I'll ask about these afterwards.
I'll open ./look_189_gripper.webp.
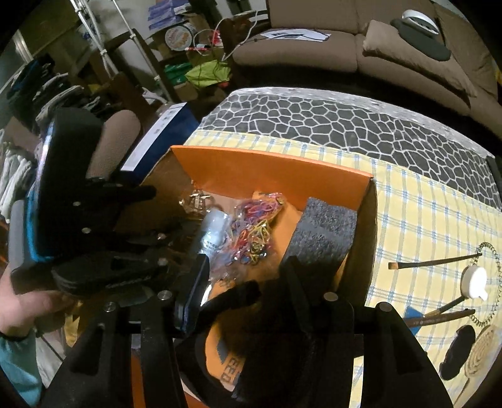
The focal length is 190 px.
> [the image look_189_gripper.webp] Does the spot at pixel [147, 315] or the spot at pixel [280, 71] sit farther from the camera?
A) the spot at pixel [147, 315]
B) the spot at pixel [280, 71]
B
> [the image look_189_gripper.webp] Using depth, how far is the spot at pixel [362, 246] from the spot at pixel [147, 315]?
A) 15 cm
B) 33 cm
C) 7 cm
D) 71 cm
A
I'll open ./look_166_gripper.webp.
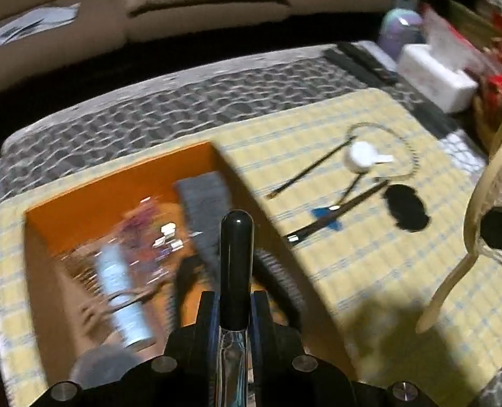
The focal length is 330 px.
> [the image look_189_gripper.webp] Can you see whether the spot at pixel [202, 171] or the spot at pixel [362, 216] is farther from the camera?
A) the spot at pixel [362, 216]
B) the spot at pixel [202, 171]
B
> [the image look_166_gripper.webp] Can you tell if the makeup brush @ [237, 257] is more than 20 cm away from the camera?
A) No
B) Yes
A
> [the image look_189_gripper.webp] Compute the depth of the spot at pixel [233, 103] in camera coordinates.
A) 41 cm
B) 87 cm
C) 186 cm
A
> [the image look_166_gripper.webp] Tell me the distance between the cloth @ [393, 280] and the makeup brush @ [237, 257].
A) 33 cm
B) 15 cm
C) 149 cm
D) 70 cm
A
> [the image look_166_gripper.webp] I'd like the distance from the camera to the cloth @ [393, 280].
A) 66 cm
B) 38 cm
B
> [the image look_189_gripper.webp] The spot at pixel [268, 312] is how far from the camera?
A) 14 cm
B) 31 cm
A
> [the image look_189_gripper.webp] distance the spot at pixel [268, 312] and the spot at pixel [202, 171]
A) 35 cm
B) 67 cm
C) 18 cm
C
